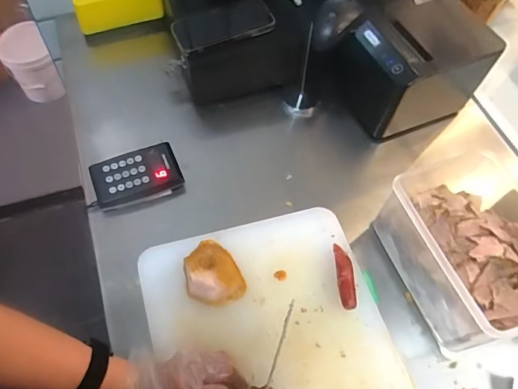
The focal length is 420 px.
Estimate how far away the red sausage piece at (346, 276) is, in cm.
52.0
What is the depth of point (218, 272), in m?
0.507
